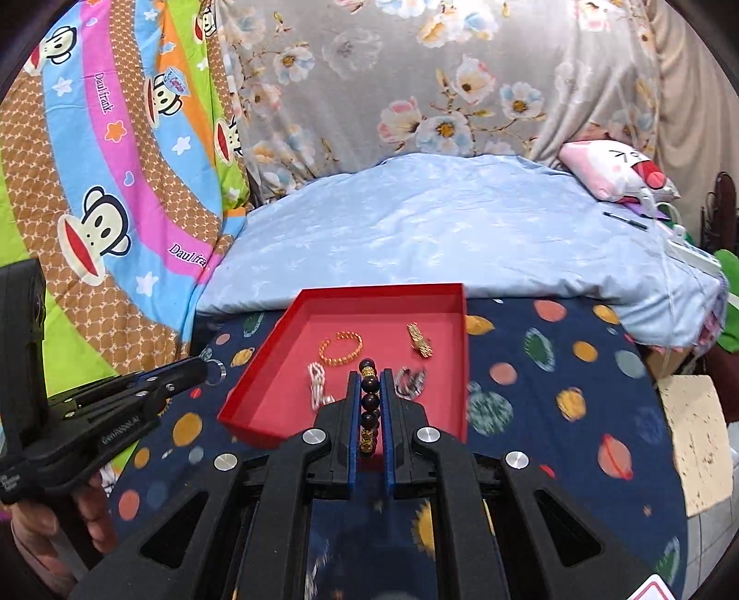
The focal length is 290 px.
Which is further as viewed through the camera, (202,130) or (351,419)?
(202,130)

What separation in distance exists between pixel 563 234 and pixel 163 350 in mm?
814

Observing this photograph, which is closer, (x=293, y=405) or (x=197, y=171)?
(x=293, y=405)

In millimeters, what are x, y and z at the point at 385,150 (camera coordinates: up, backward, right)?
(637, -1012, 57)

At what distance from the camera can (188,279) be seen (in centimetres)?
54.0

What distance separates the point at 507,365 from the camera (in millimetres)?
301

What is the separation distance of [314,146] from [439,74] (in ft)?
1.892

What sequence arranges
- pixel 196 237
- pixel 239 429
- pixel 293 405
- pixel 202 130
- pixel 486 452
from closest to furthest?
pixel 486 452 < pixel 239 429 < pixel 293 405 < pixel 196 237 < pixel 202 130

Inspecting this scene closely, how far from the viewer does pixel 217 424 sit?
309 mm

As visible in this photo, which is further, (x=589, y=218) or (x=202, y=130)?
(x=202, y=130)

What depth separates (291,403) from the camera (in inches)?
12.66

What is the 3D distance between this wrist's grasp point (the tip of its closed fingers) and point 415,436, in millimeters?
55

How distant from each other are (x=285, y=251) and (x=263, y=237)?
0.161 metres

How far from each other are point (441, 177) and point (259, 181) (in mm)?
722

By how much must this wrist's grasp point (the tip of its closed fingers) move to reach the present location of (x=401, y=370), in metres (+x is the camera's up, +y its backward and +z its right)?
(-0.032, -0.192, 0.034)

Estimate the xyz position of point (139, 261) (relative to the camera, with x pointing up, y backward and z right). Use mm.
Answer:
(113, -486, -526)

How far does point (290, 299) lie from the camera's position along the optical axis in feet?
1.500

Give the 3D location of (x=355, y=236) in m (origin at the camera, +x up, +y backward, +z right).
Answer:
(0.159, -0.594, -0.032)

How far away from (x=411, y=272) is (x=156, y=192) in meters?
0.697

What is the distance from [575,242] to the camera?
1.430 feet

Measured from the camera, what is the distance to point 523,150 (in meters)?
0.872

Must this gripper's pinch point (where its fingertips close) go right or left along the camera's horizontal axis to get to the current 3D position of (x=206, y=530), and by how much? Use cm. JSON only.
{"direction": "left", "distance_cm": 3.5}

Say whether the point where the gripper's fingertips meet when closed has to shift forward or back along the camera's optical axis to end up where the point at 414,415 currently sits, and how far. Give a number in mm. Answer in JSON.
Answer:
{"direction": "back", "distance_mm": 41}

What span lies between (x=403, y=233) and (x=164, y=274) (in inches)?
21.26

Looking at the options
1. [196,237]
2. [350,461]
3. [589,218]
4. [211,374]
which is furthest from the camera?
[196,237]

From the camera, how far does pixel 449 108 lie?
32.65 inches

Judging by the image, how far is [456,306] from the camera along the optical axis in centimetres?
38.5
